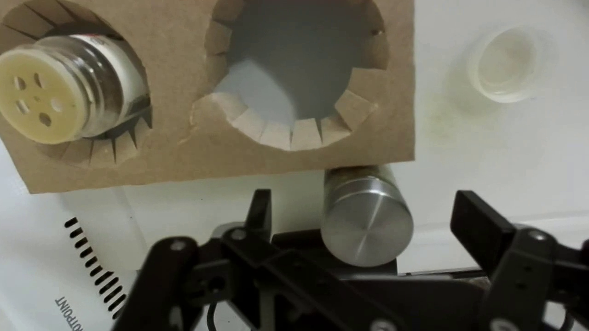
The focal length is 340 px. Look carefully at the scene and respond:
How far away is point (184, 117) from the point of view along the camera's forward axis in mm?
165

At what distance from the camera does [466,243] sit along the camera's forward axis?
0.146 meters

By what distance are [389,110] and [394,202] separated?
0.140ft

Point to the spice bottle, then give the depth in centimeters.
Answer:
[367,225], 16.3 centimeters

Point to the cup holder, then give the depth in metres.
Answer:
(176, 92), 0.161 metres

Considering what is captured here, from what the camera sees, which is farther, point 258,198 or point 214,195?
point 214,195

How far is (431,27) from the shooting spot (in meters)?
0.209

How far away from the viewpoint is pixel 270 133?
170 millimetres

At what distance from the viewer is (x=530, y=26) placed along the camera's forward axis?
0.667ft

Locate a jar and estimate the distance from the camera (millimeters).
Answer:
(41, 97), 137 millimeters

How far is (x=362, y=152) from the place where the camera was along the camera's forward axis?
0.542 ft

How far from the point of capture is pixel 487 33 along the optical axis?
207 mm

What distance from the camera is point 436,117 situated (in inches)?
9.11

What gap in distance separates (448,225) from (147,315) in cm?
24.3

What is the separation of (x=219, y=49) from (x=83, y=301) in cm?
27.9

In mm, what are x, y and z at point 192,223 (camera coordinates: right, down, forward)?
(-89, 48, 285)

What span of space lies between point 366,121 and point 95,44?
0.129 metres

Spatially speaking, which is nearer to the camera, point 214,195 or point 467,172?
point 467,172

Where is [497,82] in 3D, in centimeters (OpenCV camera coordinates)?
(12.8, -5.4, 21.6)

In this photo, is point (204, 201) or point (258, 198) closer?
point (258, 198)
